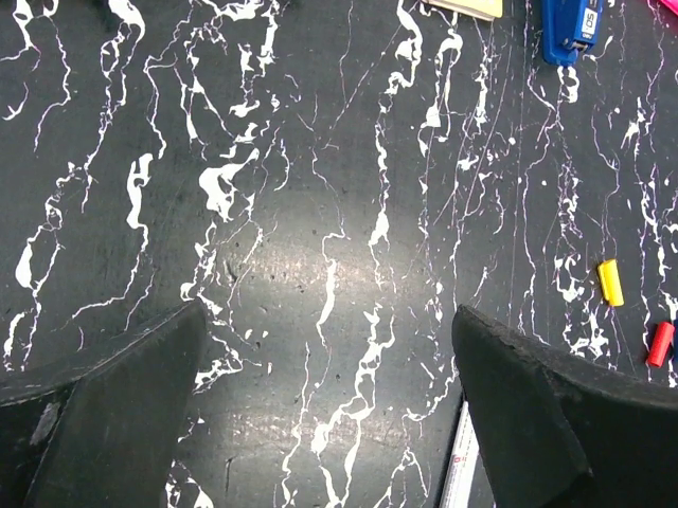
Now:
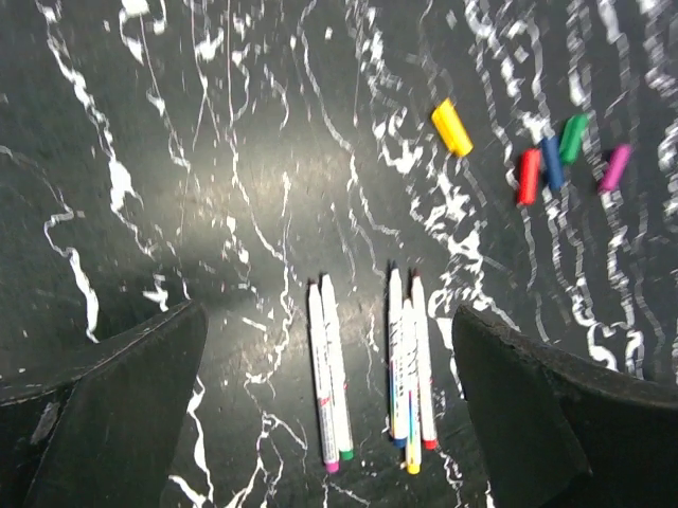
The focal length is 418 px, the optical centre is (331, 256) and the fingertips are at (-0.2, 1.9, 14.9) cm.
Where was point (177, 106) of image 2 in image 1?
[434, 193]
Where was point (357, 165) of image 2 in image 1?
[535, 282]
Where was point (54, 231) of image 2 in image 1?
[328, 243]
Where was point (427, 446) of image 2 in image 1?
out of view
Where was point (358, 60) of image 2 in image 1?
[559, 207]
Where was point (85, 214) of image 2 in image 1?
[351, 240]
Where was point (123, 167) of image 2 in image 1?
[386, 219]
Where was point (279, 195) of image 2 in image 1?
[477, 280]
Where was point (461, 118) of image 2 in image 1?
[620, 277]
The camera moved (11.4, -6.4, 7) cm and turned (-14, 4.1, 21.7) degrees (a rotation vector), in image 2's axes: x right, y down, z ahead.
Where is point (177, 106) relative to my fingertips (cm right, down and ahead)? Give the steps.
Match in image 1: (434, 193)
Lens distortion: small
Without the rotation = (434, 193) rotated by (14, -4.1, -21.7) degrees = (358, 55)
Disparity in x = 358 − 177 = 181 px
Pixels from centre = 358 − 331 = 27 px
Depth = (focal length × move right − pixels from centre × move ahead) / disparity = (418 × 11.4 − 27 × 7) / 181 = (4765.2 − 189) / 181 = 4576.2 / 181 = 25.3 cm
Right of the camera = (x − centre x) × depth / focal length = (177 − 331) × 25.3 / 418 = -9.3 cm
Down from the camera = (y − centre y) × depth / focal length = (106 − 256) × 25.3 / 418 = -9.1 cm
From the fingertips = (right, down, depth) − fingertips = (-9.3, -9.1, 25.3) − (-0.2, 1.9, 14.9) = (-9.1, -11.0, 10.4) cm
Would the fingertips close on that exact spot? no
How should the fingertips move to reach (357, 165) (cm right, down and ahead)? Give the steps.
Match in image 1: (535, 282)
Lens distortion: small
Without the rotation = (535, 282) rotated by (14, -4.1, -21.7) degrees = (482, 109)
Disparity in x = 482 − 357 = 125 px
Pixels from centre = 482 − 331 = 151 px
Depth = (focal length × move right − pixels from centre × move ahead) / disparity = (418 × 11.4 − 151 × 7) / 125 = (4765.2 − 1057) / 125 = 3708.2 / 125 = 29.7 cm
Right of the camera = (x − centre x) × depth / focal length = (357 − 331) × 29.7 / 418 = 1.8 cm
Down from the camera = (y − centre y) × depth / focal length = (165 − 256) × 29.7 / 418 = -6.5 cm
From the fingertips = (right, down, depth) − fingertips = (1.8, -6.5, 29.7) − (-0.2, 1.9, 14.9) = (2.0, -8.4, 14.8) cm
Would the fingertips close on that exact spot? no
